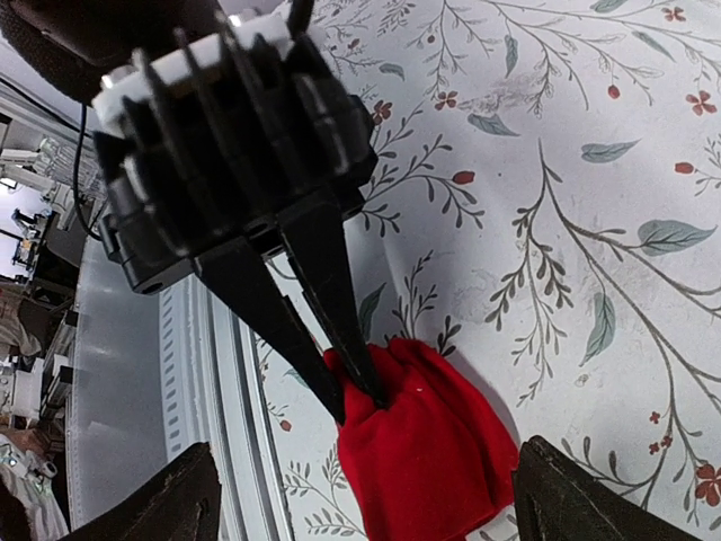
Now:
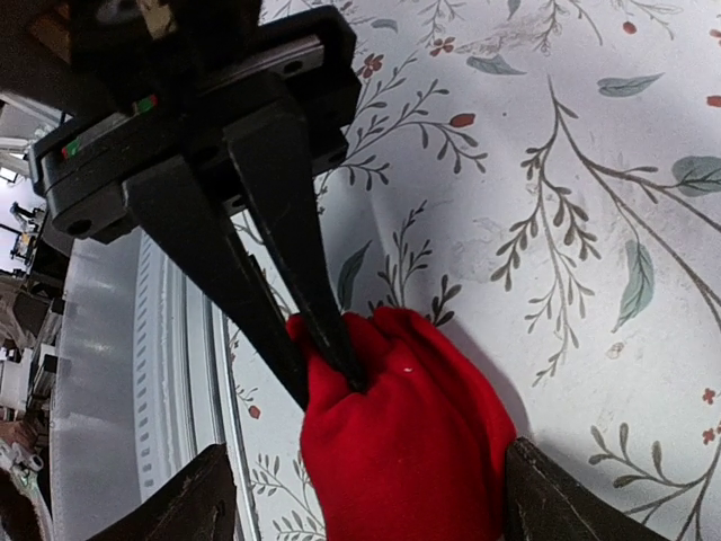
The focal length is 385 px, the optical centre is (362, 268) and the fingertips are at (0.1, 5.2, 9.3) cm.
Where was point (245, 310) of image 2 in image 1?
[296, 352]
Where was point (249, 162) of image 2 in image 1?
[298, 243]
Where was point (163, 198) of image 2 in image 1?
[230, 270]
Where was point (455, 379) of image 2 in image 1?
[460, 398]
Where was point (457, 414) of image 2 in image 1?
[459, 428]
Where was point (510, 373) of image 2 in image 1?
[501, 395]
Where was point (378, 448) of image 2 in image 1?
[399, 453]
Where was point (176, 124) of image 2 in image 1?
[240, 214]
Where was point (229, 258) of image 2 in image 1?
[285, 315]
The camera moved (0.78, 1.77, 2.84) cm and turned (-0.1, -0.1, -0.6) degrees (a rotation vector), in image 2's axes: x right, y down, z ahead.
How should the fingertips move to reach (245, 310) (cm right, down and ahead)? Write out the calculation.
Match in image 1: (296, 352)
Lens distortion: small
Without the rotation = (296, 352) rotated by (0.1, 0.1, 0.6) degrees = (296, 351)
Shift in x = 296 - 245 = 51 px
Pixels from centre = 296 - 362 = -66 px
Depth = (focal length * move right - pixels from centre * move ahead) / shift = (385 * 0.78 - (-66) * 2.84) / 51 = (300.3 - (-187.44)) / 51 = 487.74 / 51 = 9.6 cm
Right of the camera = (x - centre x) * depth / focal length = (245 - 362) * 9.6 / 385 = -2.9 cm
Down from the camera = (y - centre y) * depth / focal length = (310 - 268) * 9.6 / 385 = 1.0 cm
Offset = (right, down, depth) - fingertips = (-2.9, 1.0, 9.6) - (0.1, 5.2, 9.3) = (-3.0, -4.2, 0.3) cm
Between the fingers? no
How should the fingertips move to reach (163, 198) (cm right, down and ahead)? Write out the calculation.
Match in image 1: (230, 270)
Lens distortion: too large to triangulate
Depth by eye ≈ 8.0 cm
Right of the camera ≈ -4.6 cm
Down from the camera ≈ -1.6 cm
Offset = (right, down, depth) - fingertips = (-4.6, -1.6, 8.0) - (0.1, 5.2, 9.3) = (-4.7, -6.8, -1.3) cm
Between the fingers? no
